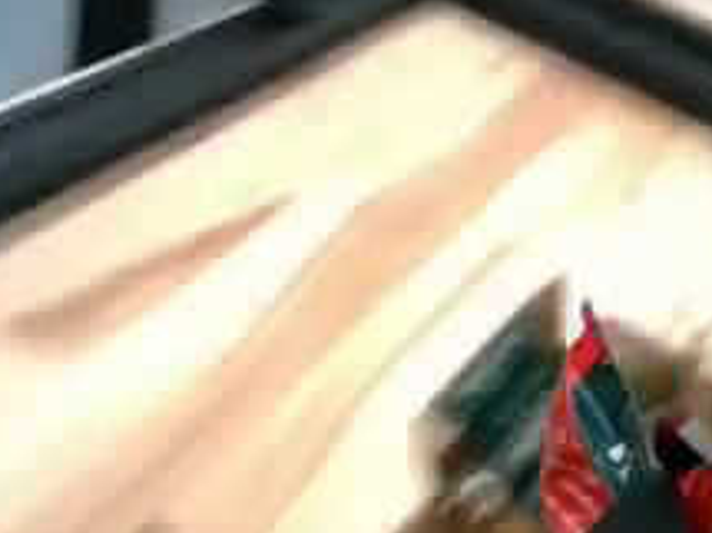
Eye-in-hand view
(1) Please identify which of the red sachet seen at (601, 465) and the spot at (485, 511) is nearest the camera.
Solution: red sachet seen at (601, 465)
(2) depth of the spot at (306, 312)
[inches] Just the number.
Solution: 12.6
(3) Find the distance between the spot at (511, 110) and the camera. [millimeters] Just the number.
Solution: 442
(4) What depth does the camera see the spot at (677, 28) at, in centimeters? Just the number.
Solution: 50.6
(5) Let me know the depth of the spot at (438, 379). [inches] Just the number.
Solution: 12.1
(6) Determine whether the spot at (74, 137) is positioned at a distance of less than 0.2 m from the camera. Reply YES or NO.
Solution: NO.
